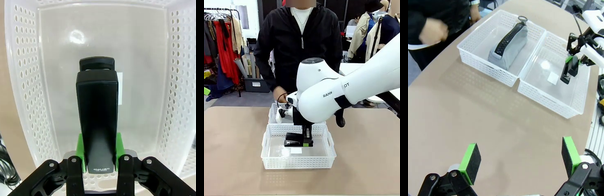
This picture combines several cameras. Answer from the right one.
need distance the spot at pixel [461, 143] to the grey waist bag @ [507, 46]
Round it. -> 32 cm.
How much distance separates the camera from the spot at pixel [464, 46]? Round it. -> 46 cm.
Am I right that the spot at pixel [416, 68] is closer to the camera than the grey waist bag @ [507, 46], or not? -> No.
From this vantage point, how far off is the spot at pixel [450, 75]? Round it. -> 47 cm.
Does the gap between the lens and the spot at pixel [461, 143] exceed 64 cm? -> No.
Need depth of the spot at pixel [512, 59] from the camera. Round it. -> 53 cm.
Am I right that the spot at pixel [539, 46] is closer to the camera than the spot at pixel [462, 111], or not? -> No.
